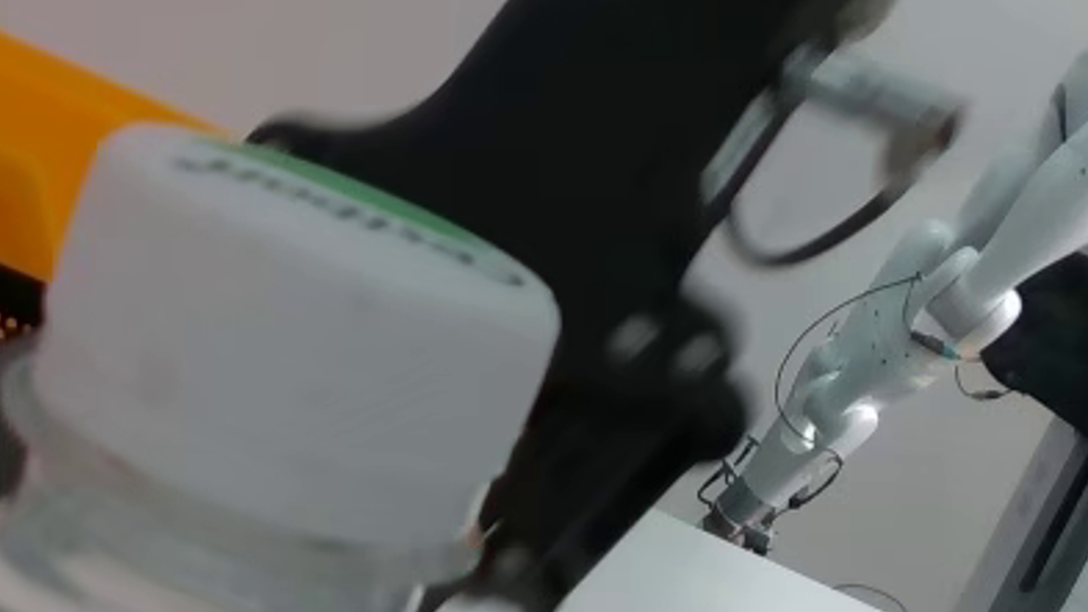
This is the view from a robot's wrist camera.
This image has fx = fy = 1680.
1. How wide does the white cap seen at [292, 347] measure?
~3.0 cm
